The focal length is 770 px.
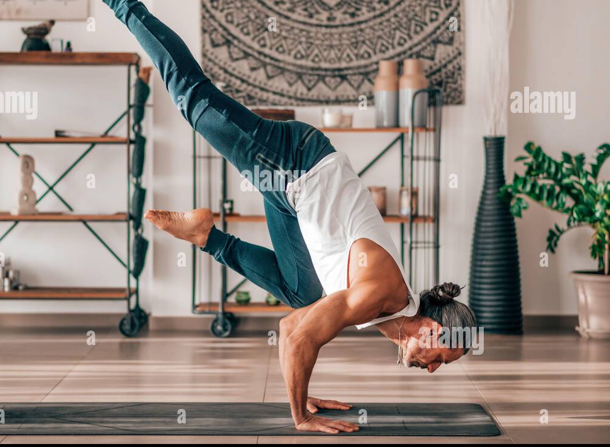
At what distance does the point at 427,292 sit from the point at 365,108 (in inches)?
90.2

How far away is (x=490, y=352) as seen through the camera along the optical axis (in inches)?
173

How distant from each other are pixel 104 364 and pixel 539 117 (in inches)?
125

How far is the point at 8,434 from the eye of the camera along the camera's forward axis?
9.36 feet

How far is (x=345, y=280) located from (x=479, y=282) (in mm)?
2216

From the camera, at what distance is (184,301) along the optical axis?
16.5 feet

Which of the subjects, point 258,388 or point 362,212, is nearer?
point 362,212

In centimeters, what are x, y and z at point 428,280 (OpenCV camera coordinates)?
(80, 37, 507)

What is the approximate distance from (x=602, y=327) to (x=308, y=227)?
8.83 feet

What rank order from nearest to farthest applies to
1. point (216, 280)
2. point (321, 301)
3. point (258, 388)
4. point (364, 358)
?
1. point (321, 301)
2. point (258, 388)
3. point (364, 358)
4. point (216, 280)

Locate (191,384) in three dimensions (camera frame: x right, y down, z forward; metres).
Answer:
(-0.54, 0.77, 3.69)

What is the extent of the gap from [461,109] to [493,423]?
2494 mm

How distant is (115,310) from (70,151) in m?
1.11

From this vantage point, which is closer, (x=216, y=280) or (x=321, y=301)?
(x=321, y=301)

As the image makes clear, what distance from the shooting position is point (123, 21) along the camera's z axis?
289cm

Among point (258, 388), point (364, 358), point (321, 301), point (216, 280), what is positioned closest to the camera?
point (321, 301)

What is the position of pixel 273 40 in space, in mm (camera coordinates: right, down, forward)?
(-205, -1183, 4968)

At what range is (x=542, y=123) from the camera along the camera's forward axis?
16.9 ft

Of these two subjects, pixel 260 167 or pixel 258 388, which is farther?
pixel 258 388

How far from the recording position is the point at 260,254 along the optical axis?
319 centimetres

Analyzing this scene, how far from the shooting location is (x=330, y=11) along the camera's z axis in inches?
195

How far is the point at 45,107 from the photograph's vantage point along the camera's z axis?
503 centimetres

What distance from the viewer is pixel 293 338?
2.71 metres
